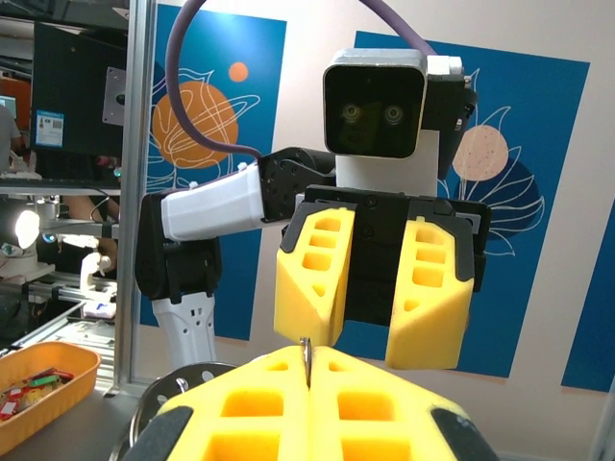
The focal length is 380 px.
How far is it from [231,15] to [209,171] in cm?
27.9

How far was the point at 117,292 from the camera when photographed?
2.434ft

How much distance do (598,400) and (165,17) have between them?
113.2 cm

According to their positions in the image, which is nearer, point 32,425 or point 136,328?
point 32,425

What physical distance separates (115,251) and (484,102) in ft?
3.528

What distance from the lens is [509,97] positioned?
26.44 inches

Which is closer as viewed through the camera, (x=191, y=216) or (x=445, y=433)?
(x=445, y=433)

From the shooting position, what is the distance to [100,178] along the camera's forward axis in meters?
0.836

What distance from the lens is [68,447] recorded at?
0.605 metres

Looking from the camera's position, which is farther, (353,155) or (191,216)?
(191,216)

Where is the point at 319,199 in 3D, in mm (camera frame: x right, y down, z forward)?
(7, -15, 187)

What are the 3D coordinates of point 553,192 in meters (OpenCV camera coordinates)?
(0.464, -0.071, 0.699)

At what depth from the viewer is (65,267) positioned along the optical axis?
125.6 cm

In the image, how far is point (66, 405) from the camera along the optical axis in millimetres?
669

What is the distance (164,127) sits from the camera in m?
0.708

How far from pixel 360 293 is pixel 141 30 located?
678 mm

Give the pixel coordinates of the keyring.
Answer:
(307,351)

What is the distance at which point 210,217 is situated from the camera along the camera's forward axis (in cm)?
38.5
